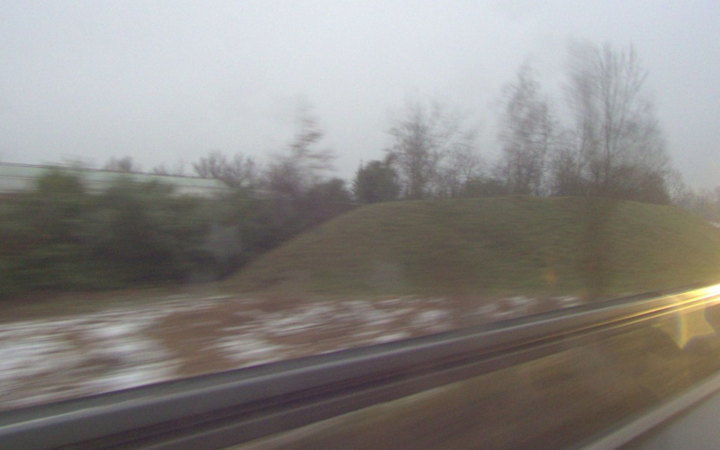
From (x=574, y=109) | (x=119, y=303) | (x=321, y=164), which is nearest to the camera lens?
(x=574, y=109)

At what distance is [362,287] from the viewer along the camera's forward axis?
67.9 ft

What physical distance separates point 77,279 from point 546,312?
654 inches

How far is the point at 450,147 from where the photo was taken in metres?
32.9

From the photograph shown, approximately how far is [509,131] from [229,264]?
20965mm

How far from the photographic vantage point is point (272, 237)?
28.3 meters

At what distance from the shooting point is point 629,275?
893 inches

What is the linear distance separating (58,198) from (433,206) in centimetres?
1626

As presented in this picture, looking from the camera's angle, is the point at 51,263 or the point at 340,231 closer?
the point at 51,263

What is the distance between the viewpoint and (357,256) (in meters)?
22.8

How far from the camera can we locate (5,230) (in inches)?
696

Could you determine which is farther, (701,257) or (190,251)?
(701,257)

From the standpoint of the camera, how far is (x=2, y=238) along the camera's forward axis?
18904 millimetres

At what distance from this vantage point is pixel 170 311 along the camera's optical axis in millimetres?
14989

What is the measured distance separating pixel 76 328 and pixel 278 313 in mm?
5124

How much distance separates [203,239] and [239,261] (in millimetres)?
1931

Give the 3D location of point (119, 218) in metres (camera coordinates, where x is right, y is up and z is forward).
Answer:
(-9.38, 0.24, 20.30)

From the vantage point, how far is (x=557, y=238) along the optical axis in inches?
1000

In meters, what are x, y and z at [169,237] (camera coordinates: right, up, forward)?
(-8.73, -0.55, 23.96)

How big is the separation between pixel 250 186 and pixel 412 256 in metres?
10.8

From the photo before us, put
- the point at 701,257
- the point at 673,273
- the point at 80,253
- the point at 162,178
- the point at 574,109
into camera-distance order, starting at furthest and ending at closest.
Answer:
the point at 162,178 > the point at 701,257 > the point at 673,273 > the point at 80,253 > the point at 574,109

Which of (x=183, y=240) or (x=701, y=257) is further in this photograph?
(x=701, y=257)

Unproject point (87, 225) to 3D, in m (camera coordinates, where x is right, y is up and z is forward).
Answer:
(-10.94, -0.03, 20.82)
